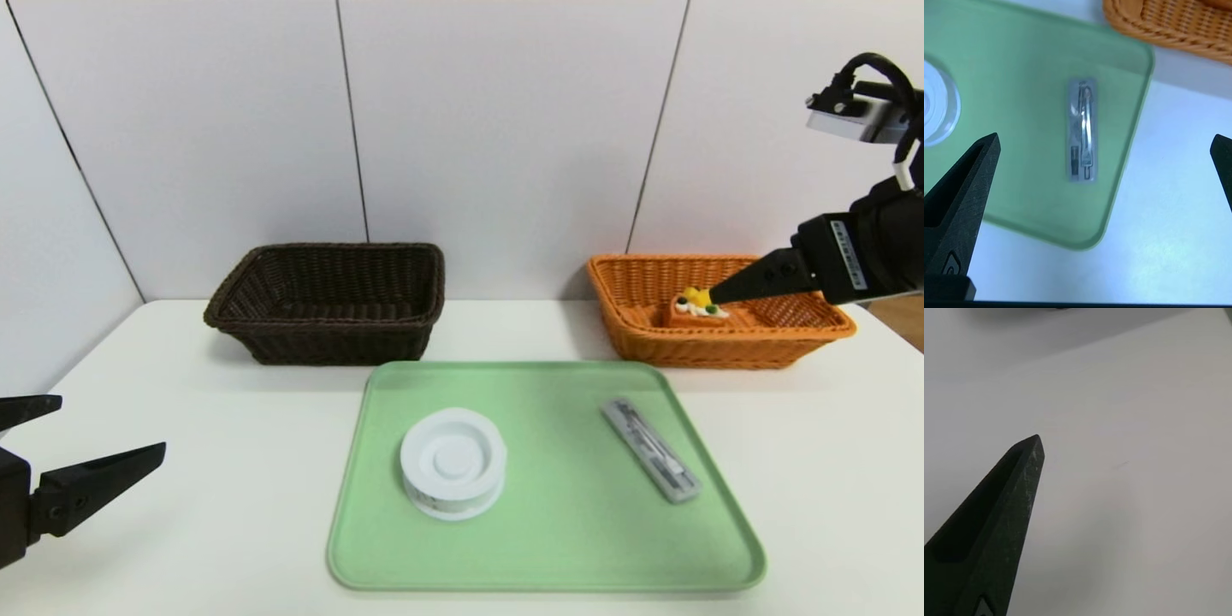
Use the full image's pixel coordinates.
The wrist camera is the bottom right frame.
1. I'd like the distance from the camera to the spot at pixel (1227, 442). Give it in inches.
11.6 in
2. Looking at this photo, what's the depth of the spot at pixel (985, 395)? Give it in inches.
14.6 in
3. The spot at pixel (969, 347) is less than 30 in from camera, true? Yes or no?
yes
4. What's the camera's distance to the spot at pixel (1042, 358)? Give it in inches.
14.5 in
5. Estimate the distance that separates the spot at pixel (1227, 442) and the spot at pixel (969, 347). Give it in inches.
10.6 in
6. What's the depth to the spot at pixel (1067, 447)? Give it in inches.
13.0 in
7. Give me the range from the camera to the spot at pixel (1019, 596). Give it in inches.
11.7 in
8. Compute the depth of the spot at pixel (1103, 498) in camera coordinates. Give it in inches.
12.0 in
